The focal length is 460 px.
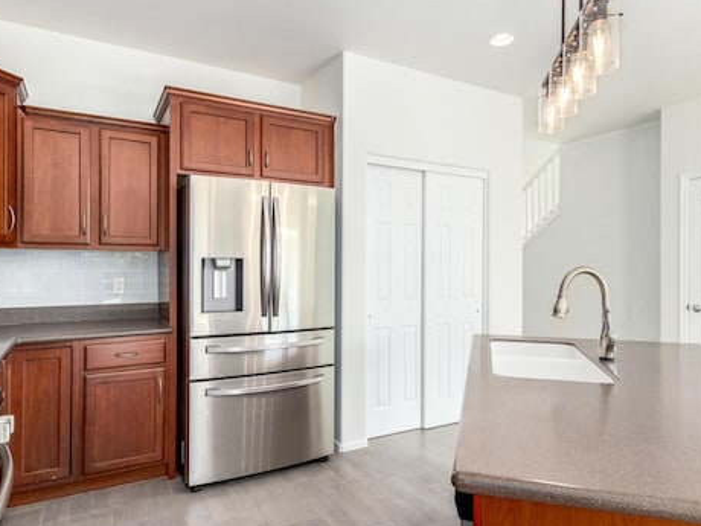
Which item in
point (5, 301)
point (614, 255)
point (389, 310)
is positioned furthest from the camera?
point (614, 255)

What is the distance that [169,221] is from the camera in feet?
9.33

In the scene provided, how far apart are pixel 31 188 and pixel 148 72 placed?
1210mm

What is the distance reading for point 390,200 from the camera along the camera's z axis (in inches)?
142

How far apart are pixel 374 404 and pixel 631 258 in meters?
3.41

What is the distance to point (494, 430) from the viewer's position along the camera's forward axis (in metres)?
1.08

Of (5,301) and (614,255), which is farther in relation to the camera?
(614,255)

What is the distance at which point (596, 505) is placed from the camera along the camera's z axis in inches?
31.5

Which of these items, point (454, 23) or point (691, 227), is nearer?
point (454, 23)

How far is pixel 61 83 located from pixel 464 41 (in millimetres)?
2733

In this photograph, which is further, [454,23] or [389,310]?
[389,310]

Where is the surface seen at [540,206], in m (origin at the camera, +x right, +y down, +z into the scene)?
(2.49, -0.74, 6.12)

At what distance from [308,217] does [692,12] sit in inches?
104

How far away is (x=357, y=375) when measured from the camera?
3.34 m

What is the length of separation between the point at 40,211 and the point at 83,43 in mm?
1249

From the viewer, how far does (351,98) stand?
10.9 ft

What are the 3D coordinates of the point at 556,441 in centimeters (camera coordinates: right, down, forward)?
(45, 39, 102)

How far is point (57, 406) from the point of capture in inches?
98.8

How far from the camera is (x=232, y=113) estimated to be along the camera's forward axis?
294cm

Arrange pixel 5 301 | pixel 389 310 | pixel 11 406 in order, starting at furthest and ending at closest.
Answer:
pixel 389 310 > pixel 5 301 > pixel 11 406

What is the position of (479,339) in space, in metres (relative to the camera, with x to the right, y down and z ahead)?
(0.65, 0.39, 2.36)

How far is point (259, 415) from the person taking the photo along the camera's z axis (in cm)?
286

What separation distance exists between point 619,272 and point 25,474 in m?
5.51
